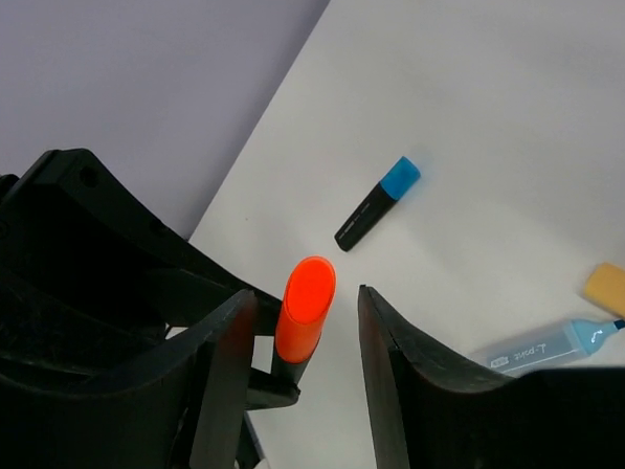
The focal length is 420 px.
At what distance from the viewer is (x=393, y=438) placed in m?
0.084

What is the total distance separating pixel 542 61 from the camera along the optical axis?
0.315 m

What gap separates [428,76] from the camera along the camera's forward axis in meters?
0.393

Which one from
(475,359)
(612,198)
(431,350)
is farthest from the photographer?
(475,359)

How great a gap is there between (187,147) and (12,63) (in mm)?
217

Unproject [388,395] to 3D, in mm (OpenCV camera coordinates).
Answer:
(17, 35, 89)

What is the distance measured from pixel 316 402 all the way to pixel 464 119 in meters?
0.290

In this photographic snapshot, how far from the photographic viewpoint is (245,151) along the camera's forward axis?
0.605 m

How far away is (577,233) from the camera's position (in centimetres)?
26.7

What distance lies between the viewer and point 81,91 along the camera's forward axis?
50.3 centimetres

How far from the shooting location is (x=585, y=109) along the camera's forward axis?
284mm

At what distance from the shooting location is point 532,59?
32.1 centimetres

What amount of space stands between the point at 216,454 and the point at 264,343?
381mm

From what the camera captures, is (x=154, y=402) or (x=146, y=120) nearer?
(x=154, y=402)

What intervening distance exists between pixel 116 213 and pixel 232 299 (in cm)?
6.2

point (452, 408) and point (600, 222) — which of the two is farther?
point (600, 222)

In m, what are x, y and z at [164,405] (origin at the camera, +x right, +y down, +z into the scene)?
(-0.024, 0.028, 0.067)

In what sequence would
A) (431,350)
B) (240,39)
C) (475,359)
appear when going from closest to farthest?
(431,350) → (475,359) → (240,39)

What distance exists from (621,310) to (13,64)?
600mm

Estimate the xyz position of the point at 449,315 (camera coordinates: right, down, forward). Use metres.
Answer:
(0.106, 0.063, 0.317)

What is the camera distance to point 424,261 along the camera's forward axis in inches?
13.62

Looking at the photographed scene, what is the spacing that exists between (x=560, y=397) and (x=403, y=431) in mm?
46

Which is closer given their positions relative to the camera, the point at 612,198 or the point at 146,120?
the point at 612,198
